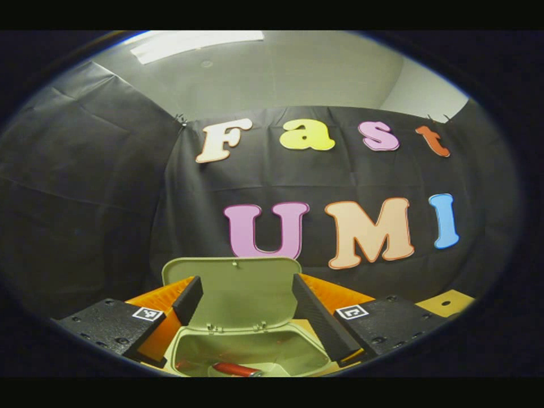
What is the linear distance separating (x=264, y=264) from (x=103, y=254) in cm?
55.9

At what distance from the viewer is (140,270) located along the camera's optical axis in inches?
21.08

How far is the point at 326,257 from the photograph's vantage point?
0.58 m

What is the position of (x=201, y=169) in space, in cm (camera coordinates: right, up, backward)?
(-32.2, 18.5, -76.4)

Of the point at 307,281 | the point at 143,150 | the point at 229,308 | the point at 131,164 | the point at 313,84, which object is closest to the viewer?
the point at 307,281

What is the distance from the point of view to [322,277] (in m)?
0.58

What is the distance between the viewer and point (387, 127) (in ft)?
2.24

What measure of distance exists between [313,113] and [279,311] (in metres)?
0.95

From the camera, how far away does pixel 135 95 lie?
20.81 inches

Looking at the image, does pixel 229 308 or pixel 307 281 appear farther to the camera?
pixel 229 308

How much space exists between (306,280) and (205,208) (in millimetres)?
650

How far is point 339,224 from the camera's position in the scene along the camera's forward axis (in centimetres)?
58.6

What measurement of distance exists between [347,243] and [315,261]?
0.13 m

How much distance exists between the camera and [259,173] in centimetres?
70.1

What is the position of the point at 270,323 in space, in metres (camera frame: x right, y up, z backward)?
(0.005, -0.214, -0.223)

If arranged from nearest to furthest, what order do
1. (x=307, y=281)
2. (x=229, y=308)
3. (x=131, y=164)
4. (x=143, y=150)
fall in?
(x=307, y=281) < (x=229, y=308) < (x=131, y=164) < (x=143, y=150)

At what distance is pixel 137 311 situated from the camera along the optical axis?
0.06 meters

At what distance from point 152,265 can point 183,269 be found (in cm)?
62.7

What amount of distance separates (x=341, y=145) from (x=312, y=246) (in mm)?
487

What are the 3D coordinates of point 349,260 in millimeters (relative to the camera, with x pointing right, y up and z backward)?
(281, -222, -562)

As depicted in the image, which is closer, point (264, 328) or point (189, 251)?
point (264, 328)

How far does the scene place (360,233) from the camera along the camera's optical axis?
1.851 feet

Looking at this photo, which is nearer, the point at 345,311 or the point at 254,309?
the point at 345,311
